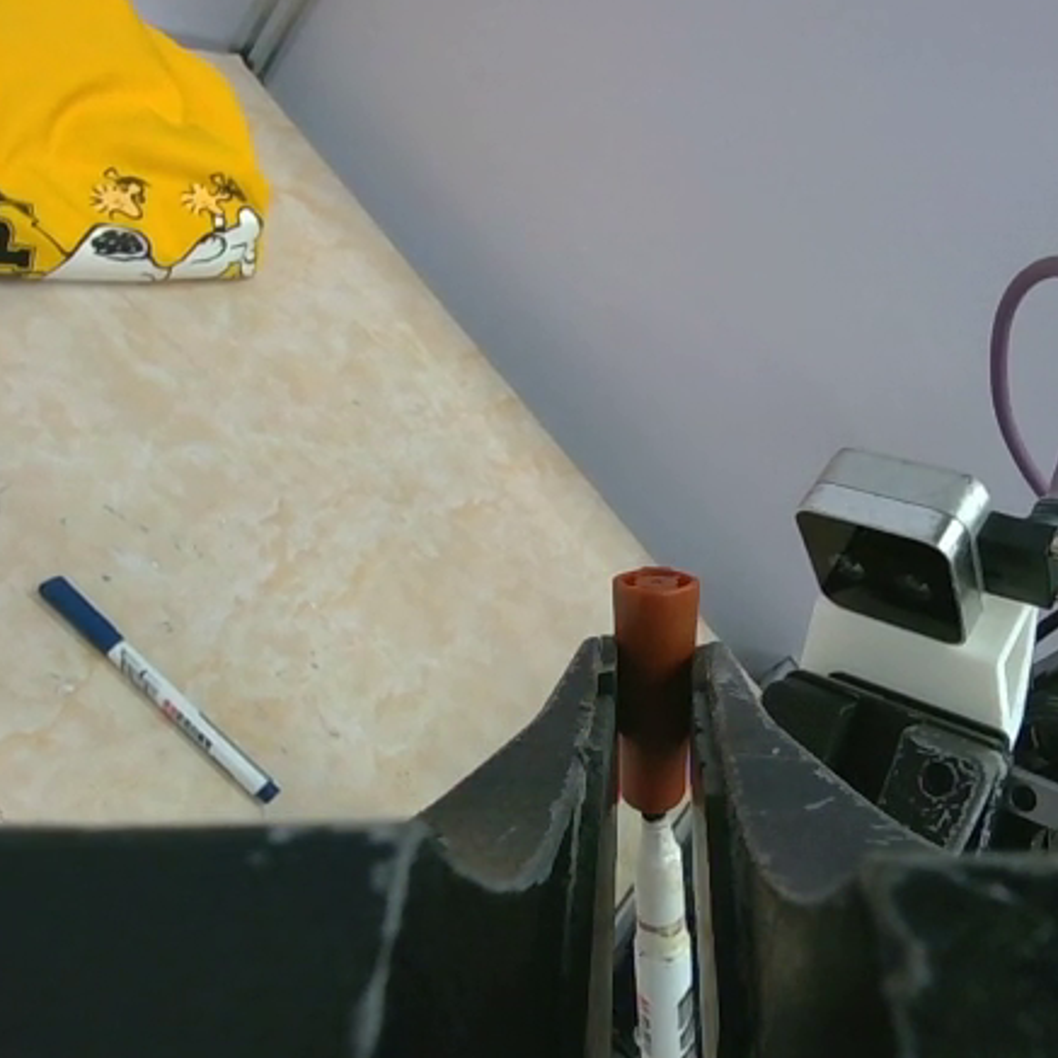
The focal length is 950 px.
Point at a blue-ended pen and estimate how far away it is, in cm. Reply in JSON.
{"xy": [56, 591], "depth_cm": 42.2}
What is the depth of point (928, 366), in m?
0.707
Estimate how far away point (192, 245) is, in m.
0.573
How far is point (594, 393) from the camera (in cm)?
82.3
